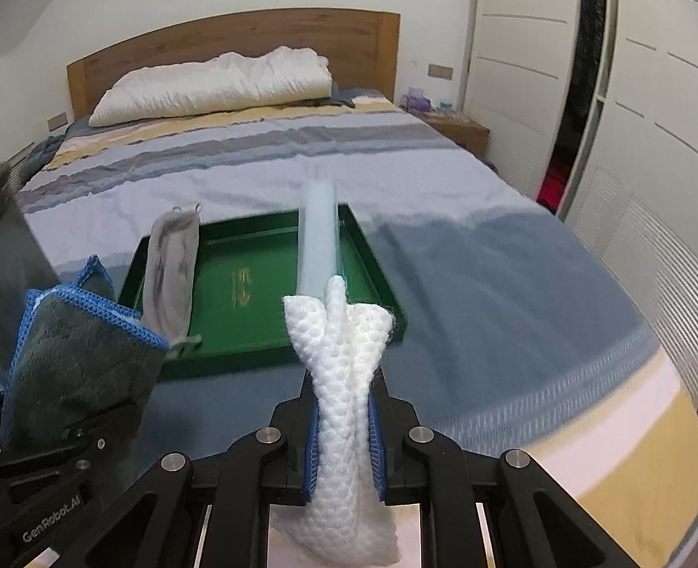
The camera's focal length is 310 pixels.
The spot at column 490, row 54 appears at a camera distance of 123 cm.
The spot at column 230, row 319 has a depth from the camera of 31 cm.
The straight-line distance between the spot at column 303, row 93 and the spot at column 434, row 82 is 91 cm.
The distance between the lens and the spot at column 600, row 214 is 98 cm.
